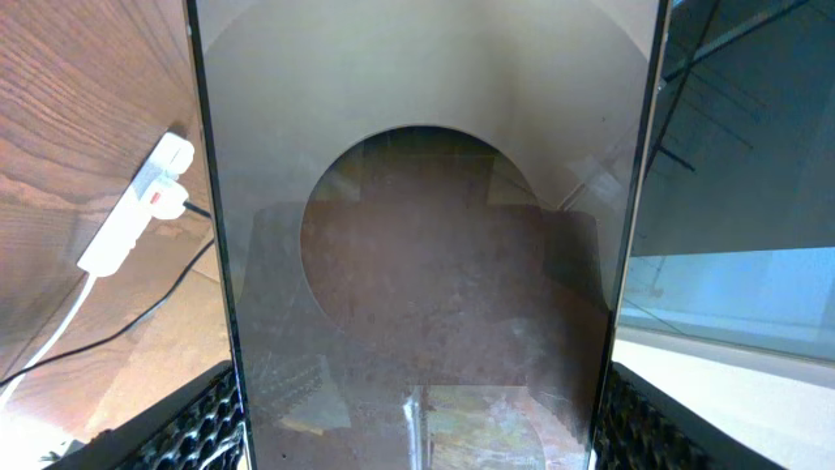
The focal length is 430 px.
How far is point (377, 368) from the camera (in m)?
0.089
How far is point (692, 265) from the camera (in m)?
1.819
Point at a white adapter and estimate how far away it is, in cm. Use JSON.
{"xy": [154, 196], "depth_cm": 54.0}
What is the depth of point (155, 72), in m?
0.474
